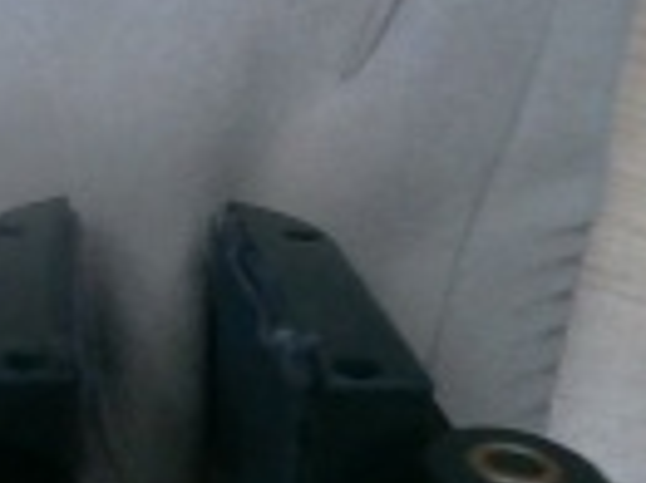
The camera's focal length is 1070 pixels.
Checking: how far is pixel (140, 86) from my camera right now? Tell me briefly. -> Pixel (140, 86) sits about 11.5 cm away.
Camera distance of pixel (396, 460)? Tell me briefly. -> Somewhere near 7.7 cm.
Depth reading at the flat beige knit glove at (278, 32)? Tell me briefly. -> Its depth is about 12.3 cm.
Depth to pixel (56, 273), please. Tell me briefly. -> 8.5 cm or so.
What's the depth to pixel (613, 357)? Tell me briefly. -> Around 12.6 cm.
